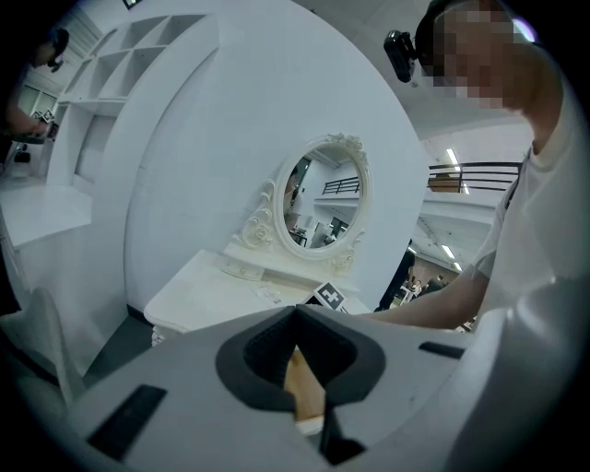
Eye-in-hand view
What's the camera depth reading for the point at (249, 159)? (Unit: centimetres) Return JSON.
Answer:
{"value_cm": 59.6}
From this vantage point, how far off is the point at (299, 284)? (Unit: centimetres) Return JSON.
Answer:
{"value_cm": 70.6}
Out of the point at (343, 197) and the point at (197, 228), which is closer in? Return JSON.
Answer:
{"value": "point at (197, 228)"}
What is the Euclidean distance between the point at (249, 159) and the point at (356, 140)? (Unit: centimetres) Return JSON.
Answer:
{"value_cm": 56.5}
